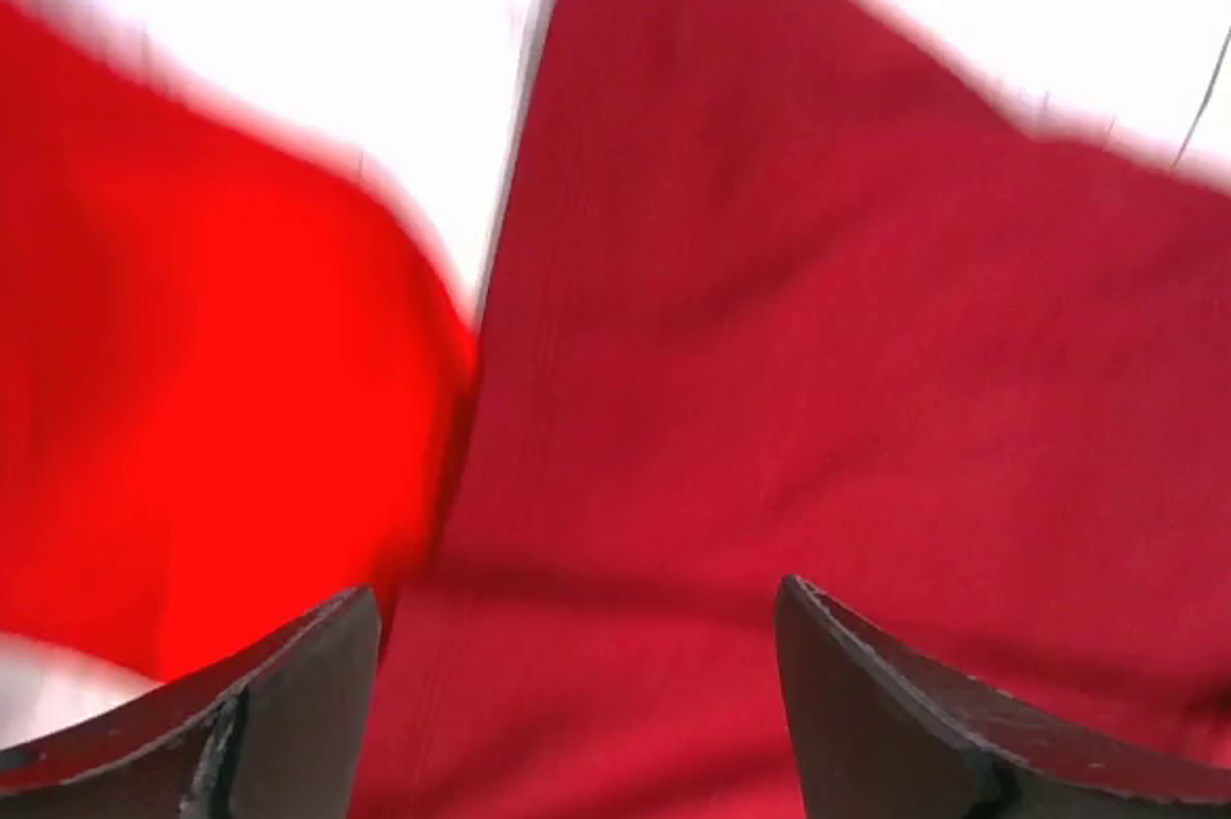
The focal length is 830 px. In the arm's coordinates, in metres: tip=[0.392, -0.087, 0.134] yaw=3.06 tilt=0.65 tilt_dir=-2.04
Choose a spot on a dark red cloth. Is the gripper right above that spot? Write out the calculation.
Dark red cloth: pixel (782, 372)
Where the gripper would land: (471, 457)
Gap right in the image: about 0.106 m
Gap up in the image: about 0.022 m
Image right, in the arm's axes = (cos(yaw), sin(yaw)) = (cos(3.06), sin(3.06)) = (-0.997, 0.082)
Image up, in the arm's axes = (-sin(yaw), cos(yaw)) = (-0.082, -0.997)
Move = gap right * image right + gap up * image up = 0.106 * (-0.997, 0.082) + 0.022 * (-0.082, -0.997) = (-0.107, -0.013) m
New position = tip + move = (0.392, -0.087) + (-0.107, -0.013) = (0.285, -0.100) m
Distance to move = sqrt((-0.107)^2 + (-0.013)^2) = 0.108 m
Lined up (within 0.02 m)? 0.108 >= 0.02, so no
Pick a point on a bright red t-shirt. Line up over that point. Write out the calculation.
Bright red t-shirt: pixel (148, 414)
Where the gripper would land: (471, 457)
Gap right in the image: about -0.091 m
Gap up in the image: about 0.018 m
Image right, in the arm's axes = (cos(yaw), sin(yaw)) = (cos(3.06), sin(3.06)) = (-0.997, 0.082)
Image up, in the arm's axes = (-sin(yaw), cos(yaw)) = (-0.082, -0.997)
Move = gap right * image right + gap up * image up = -0.091 * (-0.997, 0.082) + 0.018 * (-0.082, -0.997) = (0.089, -0.025) m
New position = tip + move = (0.392, -0.087) + (0.089, -0.025) = (0.481, -0.112) m
Distance to move = sqrt(0.089^2 + (-0.025)^2) = 0.092 m
Lined up already (within 0.02 m)? 0.092 >= 0.02, so no
